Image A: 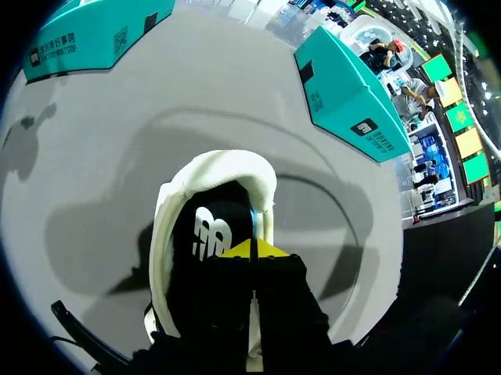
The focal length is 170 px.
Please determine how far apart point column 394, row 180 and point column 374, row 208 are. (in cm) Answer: 34.4
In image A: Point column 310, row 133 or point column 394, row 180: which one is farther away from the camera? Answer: point column 394, row 180
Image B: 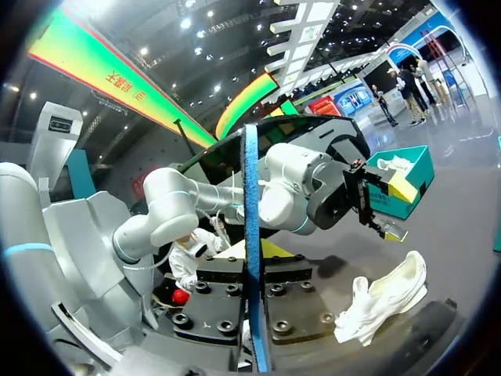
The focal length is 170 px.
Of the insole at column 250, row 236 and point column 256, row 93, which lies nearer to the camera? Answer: insole at column 250, row 236
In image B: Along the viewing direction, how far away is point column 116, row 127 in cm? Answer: 417.1
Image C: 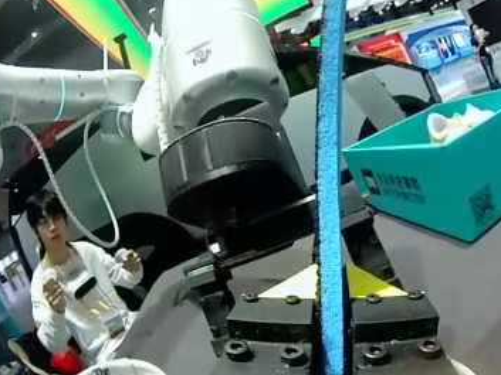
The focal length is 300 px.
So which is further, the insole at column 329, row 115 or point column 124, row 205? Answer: point column 124, row 205
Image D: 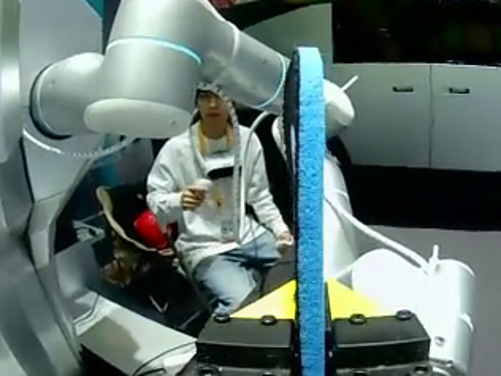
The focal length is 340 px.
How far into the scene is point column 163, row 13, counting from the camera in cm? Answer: 33.6
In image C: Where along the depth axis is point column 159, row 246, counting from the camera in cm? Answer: 252.1
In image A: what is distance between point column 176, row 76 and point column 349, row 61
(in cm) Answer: 30.5
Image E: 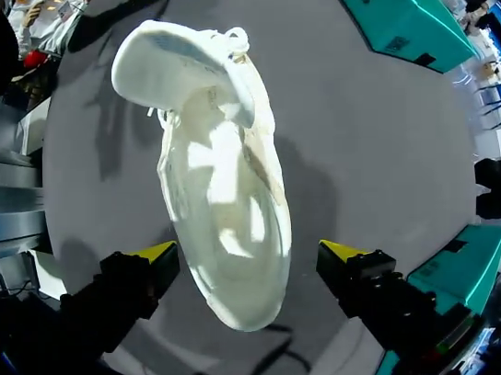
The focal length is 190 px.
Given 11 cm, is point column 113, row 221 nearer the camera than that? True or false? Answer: false
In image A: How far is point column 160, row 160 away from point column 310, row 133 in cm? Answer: 26.1
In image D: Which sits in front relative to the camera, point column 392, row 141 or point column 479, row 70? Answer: point column 479, row 70
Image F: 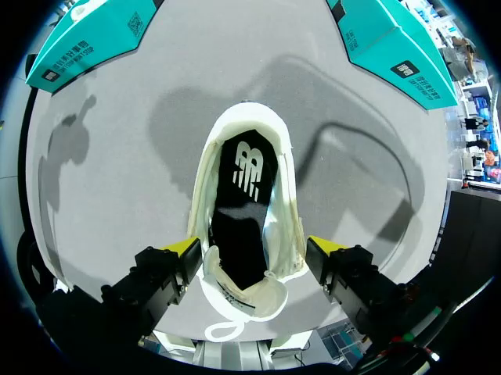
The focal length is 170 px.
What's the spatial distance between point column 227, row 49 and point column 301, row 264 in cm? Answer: 29.0
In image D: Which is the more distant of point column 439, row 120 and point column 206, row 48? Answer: point column 439, row 120
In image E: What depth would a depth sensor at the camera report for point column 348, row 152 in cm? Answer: 22.5
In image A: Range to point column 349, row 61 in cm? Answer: 21.3
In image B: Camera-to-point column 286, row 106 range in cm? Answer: 612.9
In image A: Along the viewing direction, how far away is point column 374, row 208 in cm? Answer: 36.6
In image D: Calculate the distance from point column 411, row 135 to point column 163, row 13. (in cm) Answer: 234.7
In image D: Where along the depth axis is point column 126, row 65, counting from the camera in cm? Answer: 34.4
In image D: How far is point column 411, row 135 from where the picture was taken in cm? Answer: 228.2
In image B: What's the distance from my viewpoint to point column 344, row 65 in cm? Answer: 556.6
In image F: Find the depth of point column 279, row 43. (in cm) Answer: 20.2
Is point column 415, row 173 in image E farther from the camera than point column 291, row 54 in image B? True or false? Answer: false
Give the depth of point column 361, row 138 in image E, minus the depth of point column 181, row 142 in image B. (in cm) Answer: -570.8
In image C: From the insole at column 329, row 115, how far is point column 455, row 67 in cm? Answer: 706.5
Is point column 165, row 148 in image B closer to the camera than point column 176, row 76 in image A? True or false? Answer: false
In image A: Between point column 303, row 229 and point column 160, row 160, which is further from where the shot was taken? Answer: point column 303, row 229
